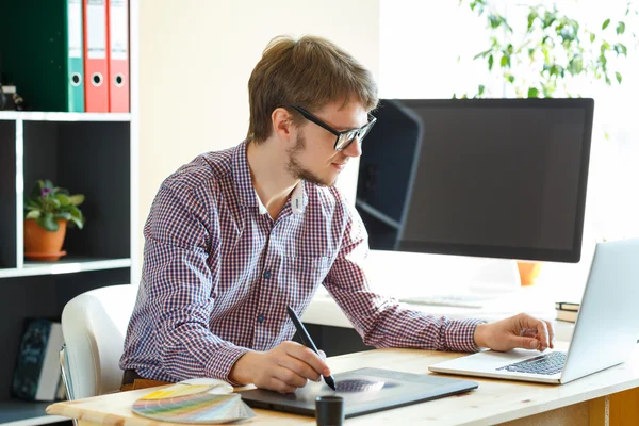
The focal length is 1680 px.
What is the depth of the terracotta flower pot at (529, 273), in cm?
458.2
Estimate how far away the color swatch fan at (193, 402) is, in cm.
297.2
